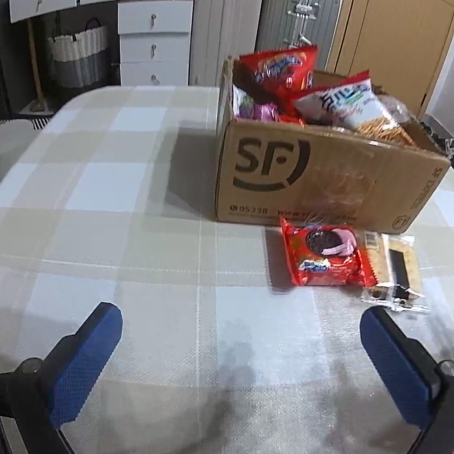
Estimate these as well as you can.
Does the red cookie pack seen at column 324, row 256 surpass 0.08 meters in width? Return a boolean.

false

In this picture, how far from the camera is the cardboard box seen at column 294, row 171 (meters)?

Maybe 0.212 meters.

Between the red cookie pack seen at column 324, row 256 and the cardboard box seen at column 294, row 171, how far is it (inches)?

Best guess: 2.7 inches.

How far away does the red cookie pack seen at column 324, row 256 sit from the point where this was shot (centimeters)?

The camera is 21.2 centimeters from the red cookie pack seen at column 324, row 256.

